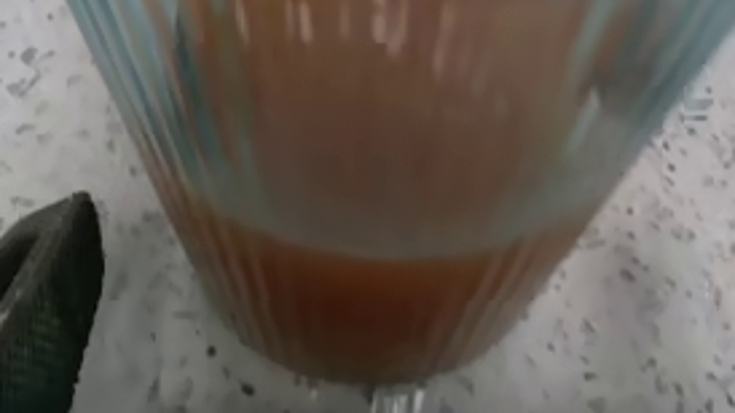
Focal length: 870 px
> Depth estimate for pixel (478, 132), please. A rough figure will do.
It's 8 centimeters away.
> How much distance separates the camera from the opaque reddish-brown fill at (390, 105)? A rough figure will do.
Its depth is about 7 centimeters.
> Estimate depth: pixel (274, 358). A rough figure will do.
It's roughly 15 centimeters from the lens.
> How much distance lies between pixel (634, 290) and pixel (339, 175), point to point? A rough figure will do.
~10 centimeters
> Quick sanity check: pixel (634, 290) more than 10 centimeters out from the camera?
Yes
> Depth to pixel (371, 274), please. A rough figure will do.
It's 10 centimeters away.
